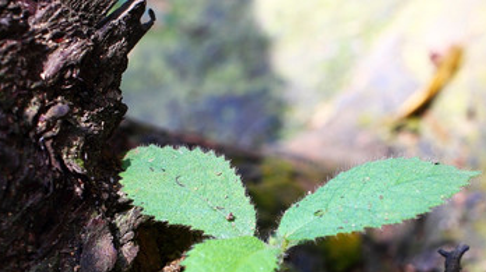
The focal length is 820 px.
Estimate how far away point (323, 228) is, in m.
0.204
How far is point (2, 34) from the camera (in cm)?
20.0
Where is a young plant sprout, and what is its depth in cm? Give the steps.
Pixel: (306, 219)
Endpoints: (147, 214), (474, 175)
Apparent size = √((474 − 147)² + (214 − 175)²) = 329 px
Real size ≈ 8.4 cm
Depth = focal length × real size / apparent size = 820 × 8.4 / 329 = 20.9 cm
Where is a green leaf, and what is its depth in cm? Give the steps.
Pixel: (372, 198)
Endpoints: (278, 226), (476, 172)
Apparent size = √((476 − 278)² + (226 − 172)²) = 205 px
Real size ≈ 5.2 cm
Depth = focal length × real size / apparent size = 820 × 5.2 / 205 = 20.8 cm
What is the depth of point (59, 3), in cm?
21.7
